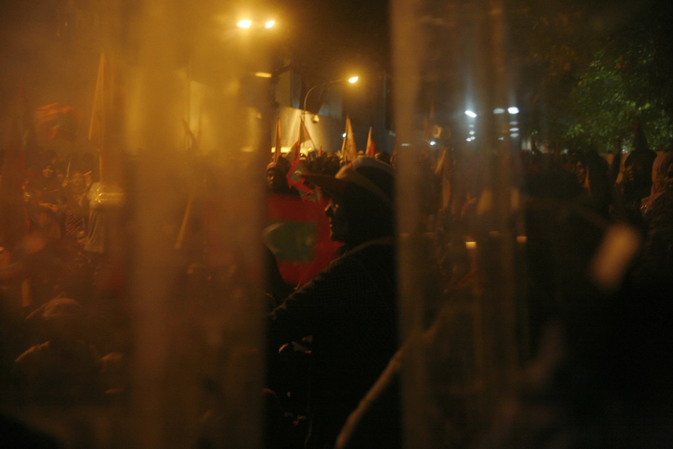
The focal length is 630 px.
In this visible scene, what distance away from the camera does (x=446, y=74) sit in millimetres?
1796

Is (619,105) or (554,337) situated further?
(619,105)

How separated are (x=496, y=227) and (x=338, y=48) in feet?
20.7

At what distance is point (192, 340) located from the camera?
5.97 feet

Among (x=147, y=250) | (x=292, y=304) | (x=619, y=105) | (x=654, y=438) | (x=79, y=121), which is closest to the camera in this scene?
(x=147, y=250)

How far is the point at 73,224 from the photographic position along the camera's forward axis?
553 centimetres

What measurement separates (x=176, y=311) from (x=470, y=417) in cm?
92

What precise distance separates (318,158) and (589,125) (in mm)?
4783

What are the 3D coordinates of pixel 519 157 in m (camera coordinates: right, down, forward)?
(0.55, -0.20, 1.88)

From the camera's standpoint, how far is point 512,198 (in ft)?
5.83

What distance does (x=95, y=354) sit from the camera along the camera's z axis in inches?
98.0

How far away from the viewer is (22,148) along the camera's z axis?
14.8 ft

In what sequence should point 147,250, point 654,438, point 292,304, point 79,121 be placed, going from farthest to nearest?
point 79,121 > point 654,438 > point 292,304 > point 147,250

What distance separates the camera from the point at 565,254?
2.15 m

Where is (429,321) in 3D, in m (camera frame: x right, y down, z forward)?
(0.28, 0.29, 1.86)

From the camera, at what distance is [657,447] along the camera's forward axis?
3.41m

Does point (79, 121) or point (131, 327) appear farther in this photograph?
point (79, 121)

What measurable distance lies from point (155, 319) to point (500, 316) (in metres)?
0.98

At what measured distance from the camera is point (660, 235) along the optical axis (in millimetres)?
6043

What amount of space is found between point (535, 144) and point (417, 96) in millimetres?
1252

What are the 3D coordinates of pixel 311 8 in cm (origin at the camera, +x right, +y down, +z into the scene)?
(-27, -228, 662)

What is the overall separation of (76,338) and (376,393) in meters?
1.32

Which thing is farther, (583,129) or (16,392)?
(583,129)
